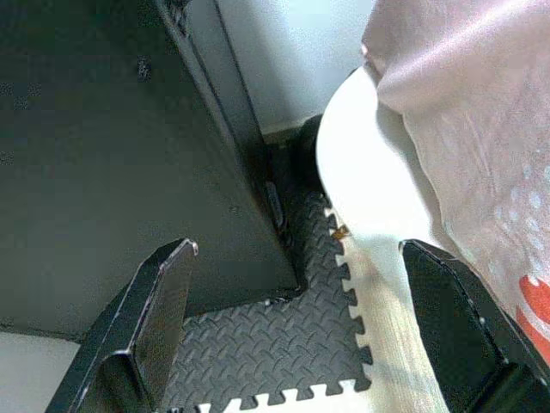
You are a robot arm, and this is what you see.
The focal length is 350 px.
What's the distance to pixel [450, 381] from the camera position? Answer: 80 mm
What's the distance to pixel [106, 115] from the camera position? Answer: 223 mm
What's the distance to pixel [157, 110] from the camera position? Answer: 226 mm
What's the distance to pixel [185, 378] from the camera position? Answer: 646 mm
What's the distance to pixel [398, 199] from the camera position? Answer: 347 mm
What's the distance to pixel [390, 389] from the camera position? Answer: 600 mm
